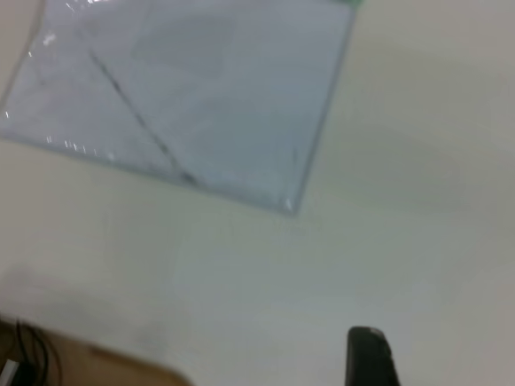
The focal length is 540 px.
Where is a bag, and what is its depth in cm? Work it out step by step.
Pixel: (191, 88)
Edges: (36, 32), (326, 111)
Apparent span = √((326 - 36)² + (111 - 32)²) = 301 px
Actual span ≈ 31.3 cm
Depth = focal length · actual span / apparent span = 540 · 31.3 / 301 = 56.2 cm
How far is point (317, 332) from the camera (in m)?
0.445
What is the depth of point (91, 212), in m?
0.497
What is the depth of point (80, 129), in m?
0.523
